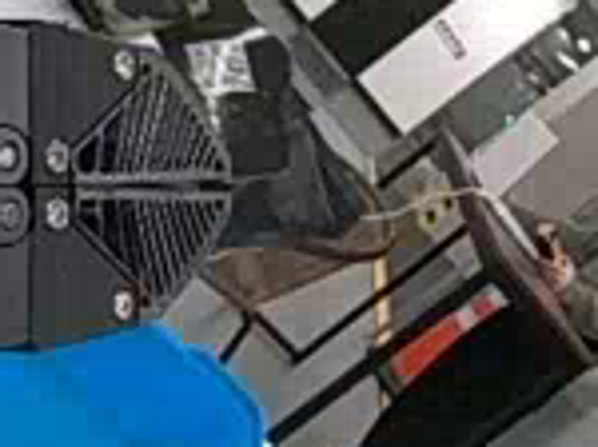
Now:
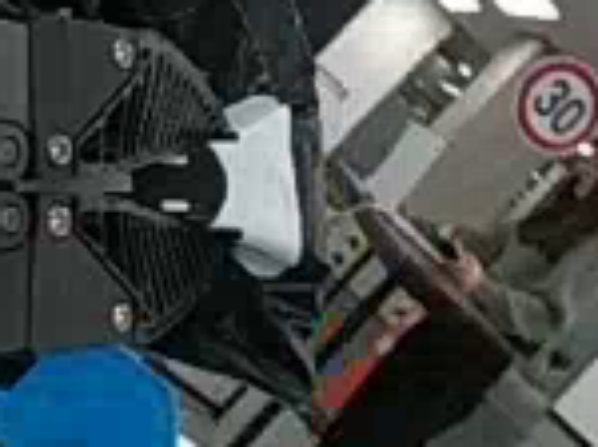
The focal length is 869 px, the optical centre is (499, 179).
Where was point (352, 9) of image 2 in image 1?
out of view
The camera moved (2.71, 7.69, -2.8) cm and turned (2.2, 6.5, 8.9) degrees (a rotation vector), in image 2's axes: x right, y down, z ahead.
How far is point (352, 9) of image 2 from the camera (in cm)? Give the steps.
Match in image 1: out of view, so can't triangulate
Depth by eye ≈ 795.6 cm
